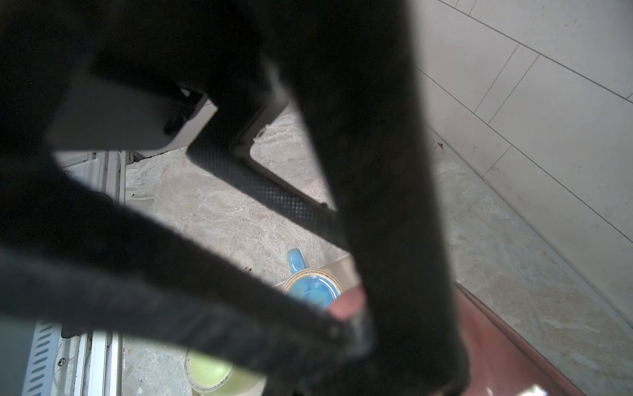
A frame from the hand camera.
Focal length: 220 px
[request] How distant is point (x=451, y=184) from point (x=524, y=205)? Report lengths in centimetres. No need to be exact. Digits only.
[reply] 13
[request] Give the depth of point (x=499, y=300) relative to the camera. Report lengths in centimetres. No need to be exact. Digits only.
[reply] 35
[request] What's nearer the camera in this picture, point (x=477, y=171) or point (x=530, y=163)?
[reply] point (x=530, y=163)
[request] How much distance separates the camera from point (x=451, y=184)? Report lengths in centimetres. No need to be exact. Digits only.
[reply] 47
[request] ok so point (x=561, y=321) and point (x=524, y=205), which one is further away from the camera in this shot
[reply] point (x=524, y=205)
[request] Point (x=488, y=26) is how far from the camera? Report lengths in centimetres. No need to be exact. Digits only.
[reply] 40
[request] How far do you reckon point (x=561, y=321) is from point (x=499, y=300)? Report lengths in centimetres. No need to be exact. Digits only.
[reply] 8
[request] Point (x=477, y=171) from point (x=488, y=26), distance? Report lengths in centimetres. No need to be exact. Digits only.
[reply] 25
